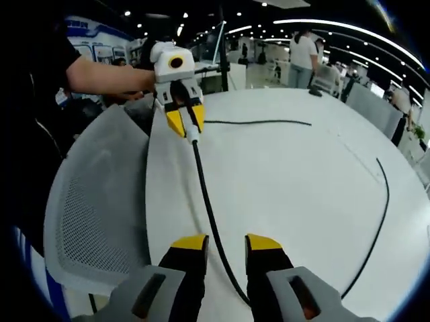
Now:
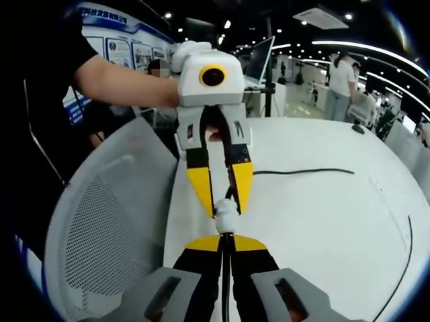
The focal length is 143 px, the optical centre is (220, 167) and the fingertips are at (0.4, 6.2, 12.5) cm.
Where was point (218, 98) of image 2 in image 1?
[180, 75]
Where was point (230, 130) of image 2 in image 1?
[188, 92]
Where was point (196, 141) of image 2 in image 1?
[169, 100]
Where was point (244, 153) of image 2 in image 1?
[197, 101]
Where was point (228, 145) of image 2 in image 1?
[188, 99]
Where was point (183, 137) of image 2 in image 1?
[161, 99]
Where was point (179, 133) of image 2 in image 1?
[158, 97]
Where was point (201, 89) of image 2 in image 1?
[170, 70]
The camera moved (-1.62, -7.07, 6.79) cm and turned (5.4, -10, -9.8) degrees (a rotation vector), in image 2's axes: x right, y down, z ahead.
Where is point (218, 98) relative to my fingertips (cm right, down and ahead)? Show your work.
Match in image 1: (180, 75)
Lens distortion: too large to triangulate
Depth ≈ 15.5 cm
Right of the camera ≈ -0.3 cm
Down from the camera ≈ -8.1 cm
From the fingertips = (right, down, depth) - fingertips = (-0.3, -8.1, 15.5) - (0.4, 6.2, 12.5) = (-0.7, -14.3, 3.0) cm
Would the fingertips close on that exact spot? no
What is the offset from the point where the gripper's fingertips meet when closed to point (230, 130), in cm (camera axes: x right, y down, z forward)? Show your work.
Match in image 1: (188, 92)
Lens distortion: too large to triangulate
Depth ≈ 15.7 cm
Right of the camera = (x - centre x) · depth / focal length = (230 - 220) · 15.7 / 143 = 1.1 cm
Down from the camera = (y - centre y) · depth / focal length = (130 - 167) · 15.7 / 143 = -4.1 cm
From the fingertips = (right, down, depth) - fingertips = (1.1, -4.1, 15.7) - (0.4, 6.2, 12.5) = (0.7, -10.3, 3.2) cm
Would the fingertips close on that exact spot? no
